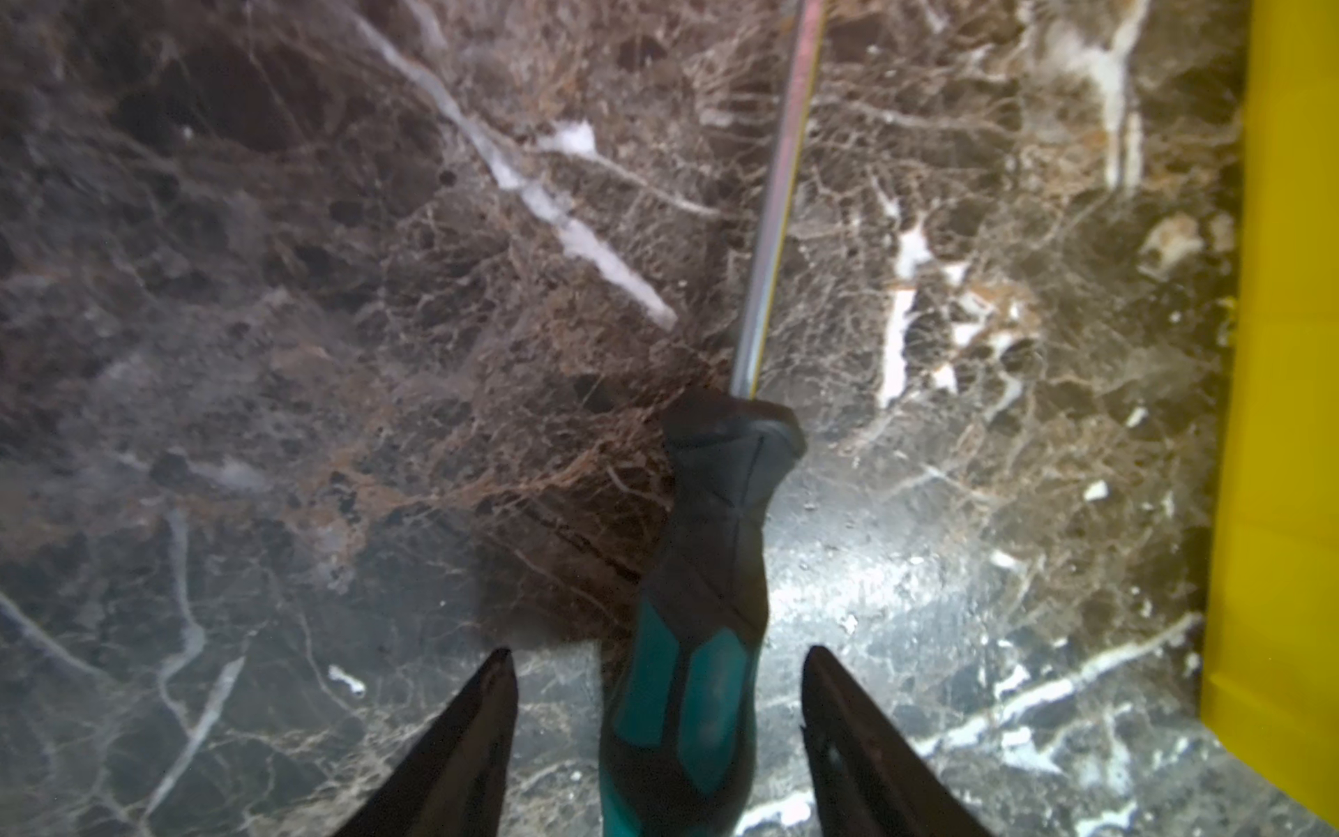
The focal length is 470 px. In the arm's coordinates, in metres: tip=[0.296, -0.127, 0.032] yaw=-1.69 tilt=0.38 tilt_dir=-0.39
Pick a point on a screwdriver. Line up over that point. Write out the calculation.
Screwdriver: pixel (696, 579)
Spot straight below the gripper: (663, 674)
Offset right in the picture: about 0.005 m
Offset up in the picture: about 0.023 m
Picture right, in the arm's axes = (cos(yaw), sin(yaw)) = (cos(-1.69), sin(-1.69)) = (-0.119, -0.993)
Picture up, in the arm's axes = (-sin(yaw), cos(yaw)) = (0.993, -0.119)
Move = offset right * picture right + offset up * picture up = 0.005 * (-0.119, -0.993) + 0.023 * (0.993, -0.119) = (0.022, -0.008) m
New position = tip + move = (0.296, -0.127) + (0.022, -0.008) = (0.318, -0.135) m
Distance to move = sqrt(0.022^2 + (-0.008)^2) = 0.023 m
Lined up to begin with (within 0.02 m)? 0.023 >= 0.02, so no
